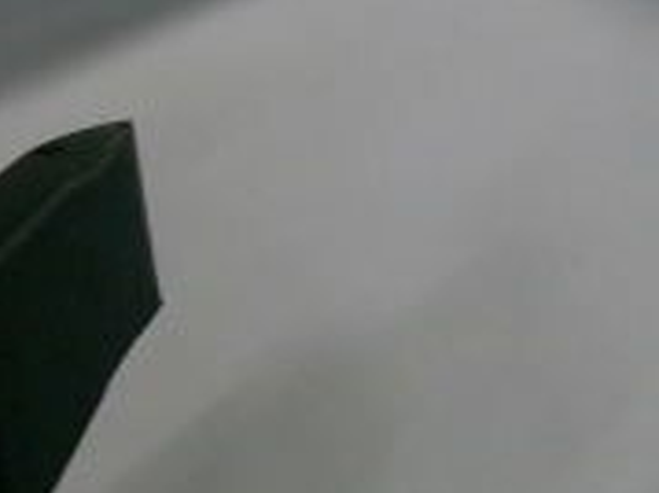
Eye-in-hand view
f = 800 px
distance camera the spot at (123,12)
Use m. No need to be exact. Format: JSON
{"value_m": 0.18}
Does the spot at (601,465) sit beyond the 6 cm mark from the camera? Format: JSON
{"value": true}
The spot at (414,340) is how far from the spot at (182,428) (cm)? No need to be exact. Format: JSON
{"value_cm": 4}
